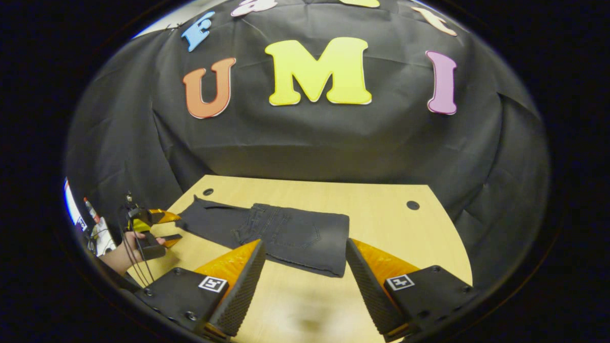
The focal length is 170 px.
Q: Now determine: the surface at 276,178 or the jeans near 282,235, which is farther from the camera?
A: the surface at 276,178
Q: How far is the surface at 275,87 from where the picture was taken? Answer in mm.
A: 528 millimeters
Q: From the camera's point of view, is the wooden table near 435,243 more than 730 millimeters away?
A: no
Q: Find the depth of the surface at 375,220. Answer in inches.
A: 18.8 inches
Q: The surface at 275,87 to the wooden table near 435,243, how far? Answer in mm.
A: 813 millimeters
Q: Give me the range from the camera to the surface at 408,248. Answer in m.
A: 0.353 meters
